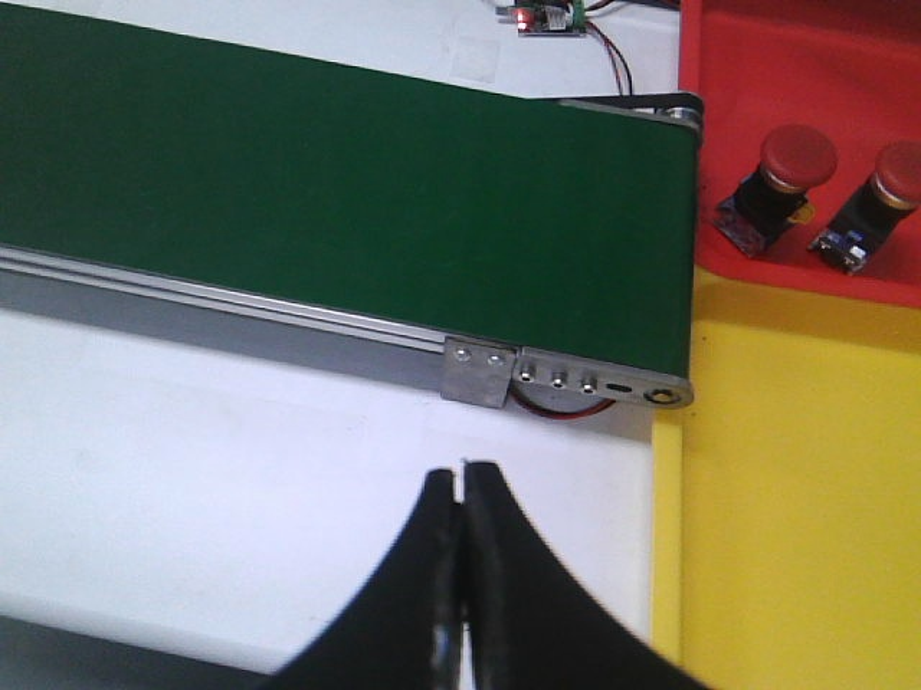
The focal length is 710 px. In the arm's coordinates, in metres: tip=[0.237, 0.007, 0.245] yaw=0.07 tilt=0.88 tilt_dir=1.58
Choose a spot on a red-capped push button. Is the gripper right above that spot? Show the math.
Red-capped push button: pixel (797, 154)
Spot straight below the gripper: (439, 657)
Error right in the picture: about 0.181 m
Error up in the picture: about 0.224 m
Picture right, in the arm's axes = (cos(yaw), sin(yaw)) = (cos(0.07), sin(0.07)) = (0.998, 0.070)
Picture up, in the arm's axes = (-sin(yaw), cos(yaw)) = (-0.070, 0.998)
Move = error right * picture right + error up * picture up = 0.181 * (0.998, 0.070) + 0.224 * (-0.070, 0.998) = (0.165, 0.236) m
Target = tip + move = (0.237, 0.007) + (0.165, 0.236) = (0.402, 0.243) m
Distance to move = sqrt(0.165^2 + 0.236^2) = 0.288 m
Lined up (within 0.02 m)? 0.288 >= 0.02, so no
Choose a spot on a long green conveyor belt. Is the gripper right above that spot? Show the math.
Long green conveyor belt: pixel (363, 201)
Spot straight below the gripper: (439, 657)
Error right in the picture: about -0.038 m
Error up in the picture: about 0.197 m
Picture right, in the arm's axes = (cos(yaw), sin(yaw)) = (cos(0.07), sin(0.07)) = (0.998, 0.070)
Picture up, in the arm's axes = (-sin(yaw), cos(yaw)) = (-0.070, 0.998)
Move = error right * picture right + error up * picture up = -0.038 * (0.998, 0.070) + 0.197 * (-0.070, 0.998) = (-0.052, 0.194) m
Target = tip + move = (0.237, 0.007) + (-0.052, 0.194) = (0.185, 0.201) m
Distance to move = sqrt((-0.052)^2 + 0.194^2) = 0.201 m
Lined up (within 0.02 m)? 0.201 >= 0.02, so no
